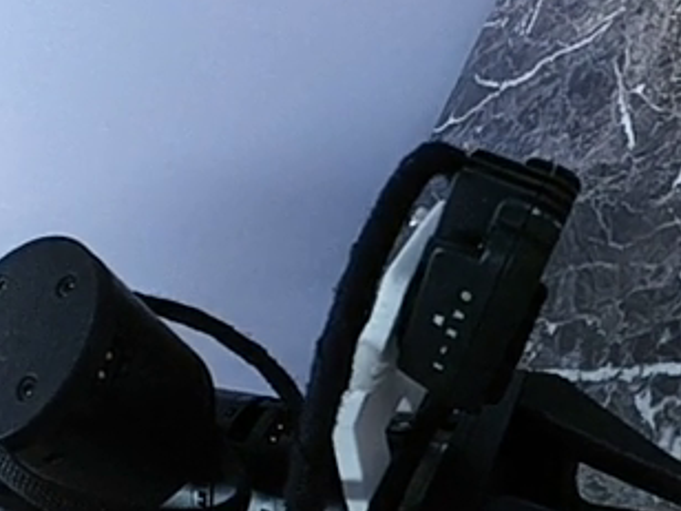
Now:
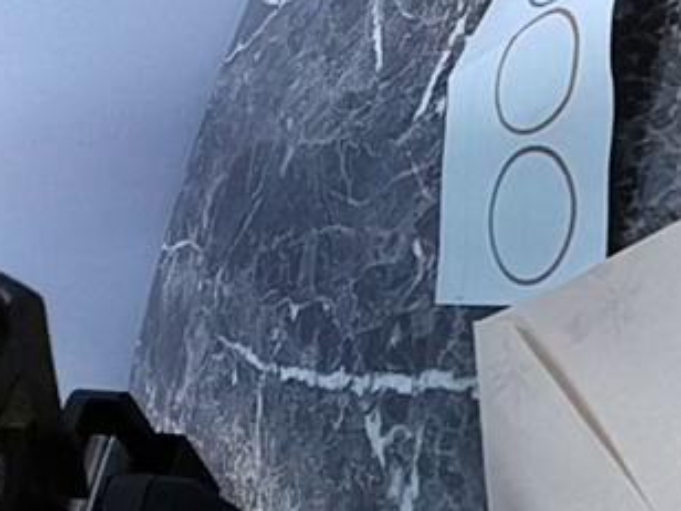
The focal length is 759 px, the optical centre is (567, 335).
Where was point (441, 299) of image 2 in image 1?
out of view
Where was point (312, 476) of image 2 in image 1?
hidden
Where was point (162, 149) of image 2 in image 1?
[369, 202]
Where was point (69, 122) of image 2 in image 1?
[287, 168]
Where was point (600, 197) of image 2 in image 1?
out of view
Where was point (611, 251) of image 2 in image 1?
out of view
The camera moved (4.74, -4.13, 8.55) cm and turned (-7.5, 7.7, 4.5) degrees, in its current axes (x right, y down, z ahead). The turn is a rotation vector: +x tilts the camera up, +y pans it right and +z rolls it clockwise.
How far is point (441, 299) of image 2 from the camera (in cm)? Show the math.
In image 1: out of view, so can't triangulate
Estimated depth ≈ 20.3 cm
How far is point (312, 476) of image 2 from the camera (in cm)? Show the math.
In image 1: hidden, so can't triangulate
Estimated depth ≈ 24.5 cm
